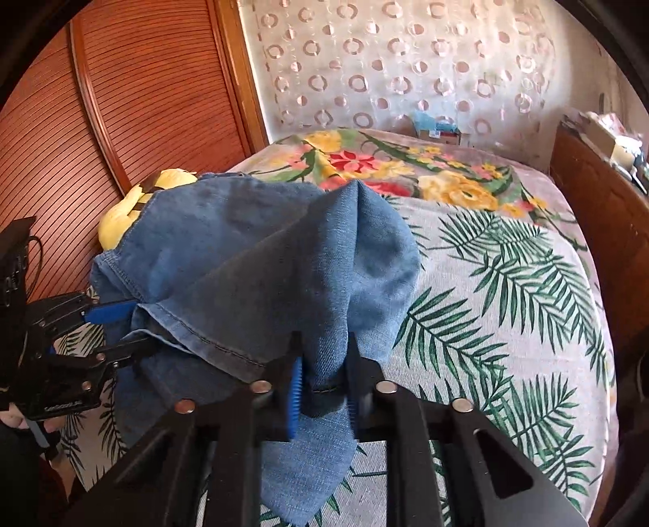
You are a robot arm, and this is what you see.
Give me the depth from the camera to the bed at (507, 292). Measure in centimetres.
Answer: 22.2 cm
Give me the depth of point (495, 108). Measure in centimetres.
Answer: 111.1 cm
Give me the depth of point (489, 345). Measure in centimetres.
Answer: 19.0 cm
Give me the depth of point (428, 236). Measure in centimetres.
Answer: 29.2 cm
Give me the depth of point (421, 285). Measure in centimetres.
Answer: 24.6 cm
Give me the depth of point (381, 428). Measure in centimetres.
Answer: 6.5 cm
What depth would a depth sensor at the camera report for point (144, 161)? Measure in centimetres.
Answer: 63.8 cm
